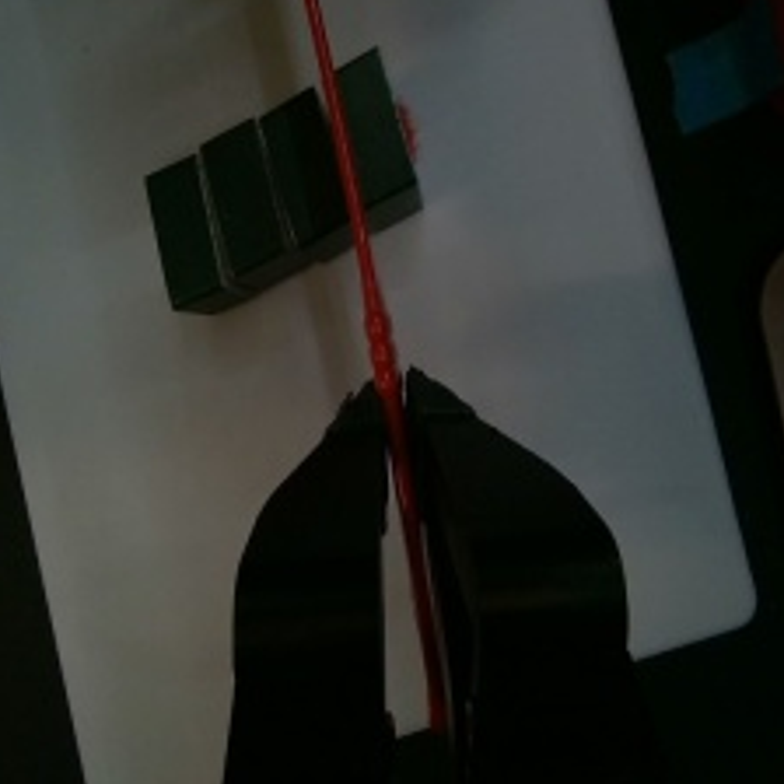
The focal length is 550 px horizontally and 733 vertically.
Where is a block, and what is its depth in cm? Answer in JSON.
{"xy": [194, 274], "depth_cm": 18.1}
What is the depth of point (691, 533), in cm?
19.7
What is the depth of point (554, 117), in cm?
20.5
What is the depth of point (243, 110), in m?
0.22
